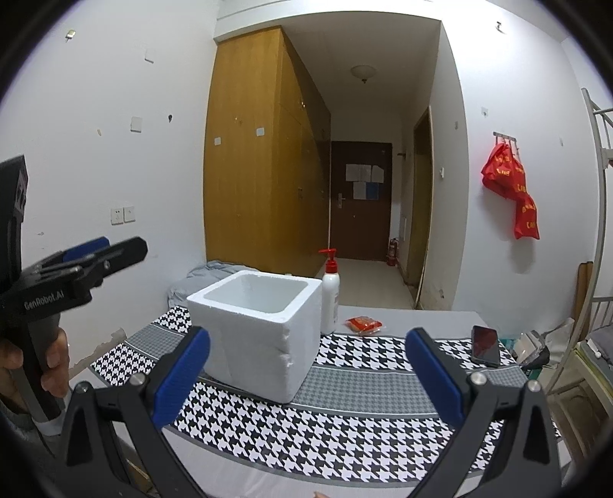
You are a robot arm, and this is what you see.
Input: How far is the black phone at 485,345 from where the picture was taken?
Output: about 41cm
Input: Work out how far the red packet at 364,325 is from the camera's viewpoint.
Output: about 53cm
Input: I'm trying to figure out if the spot at 408,448 or the red-pump soap bottle at 330,291 is closer to the camera. Which?
Output: the spot at 408,448
Input: Depth to the spot at 245,76, please.
Output: about 134cm
Input: Which is nearest the camera out of the spot at 357,284 and the spot at 246,410?
Output: the spot at 246,410
